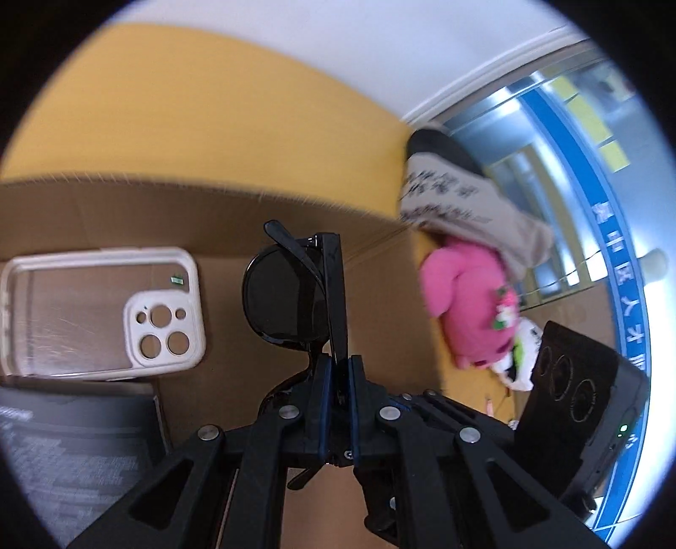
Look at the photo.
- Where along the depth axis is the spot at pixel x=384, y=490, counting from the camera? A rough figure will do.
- 3 inches
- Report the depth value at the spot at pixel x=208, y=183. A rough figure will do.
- 4 inches
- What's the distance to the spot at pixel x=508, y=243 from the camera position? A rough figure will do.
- 13 inches
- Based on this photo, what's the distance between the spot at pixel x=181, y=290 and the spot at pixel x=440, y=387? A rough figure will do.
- 7 inches
